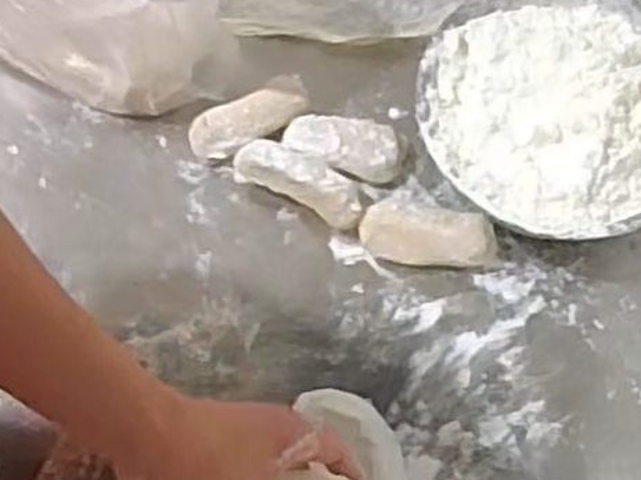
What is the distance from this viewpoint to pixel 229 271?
67.5 cm

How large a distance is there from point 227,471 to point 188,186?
0.943ft

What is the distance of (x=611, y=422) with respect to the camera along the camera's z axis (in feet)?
2.081

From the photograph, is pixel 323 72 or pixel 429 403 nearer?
pixel 429 403

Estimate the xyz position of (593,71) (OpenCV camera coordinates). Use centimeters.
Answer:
(18.5, -11.5, 62.6)

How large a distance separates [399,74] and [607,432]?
1.013 feet

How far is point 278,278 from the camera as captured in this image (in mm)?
674

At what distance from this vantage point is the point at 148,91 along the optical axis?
68.1 cm

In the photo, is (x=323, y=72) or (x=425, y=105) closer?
(x=425, y=105)

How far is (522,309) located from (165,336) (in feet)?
0.843

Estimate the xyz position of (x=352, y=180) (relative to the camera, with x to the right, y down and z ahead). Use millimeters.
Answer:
(24, -44, 682)

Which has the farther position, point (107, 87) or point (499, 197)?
point (107, 87)

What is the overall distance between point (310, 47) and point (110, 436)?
1.295 feet

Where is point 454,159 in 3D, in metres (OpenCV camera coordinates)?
(0.091, -0.055, 0.625)

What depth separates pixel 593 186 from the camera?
1.999 ft

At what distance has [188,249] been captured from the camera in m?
0.681

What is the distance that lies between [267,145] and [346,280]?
114 millimetres

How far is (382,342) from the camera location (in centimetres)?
65.6

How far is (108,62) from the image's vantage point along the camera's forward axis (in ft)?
2.201

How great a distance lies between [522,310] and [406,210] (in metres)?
0.110

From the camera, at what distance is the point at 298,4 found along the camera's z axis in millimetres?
753
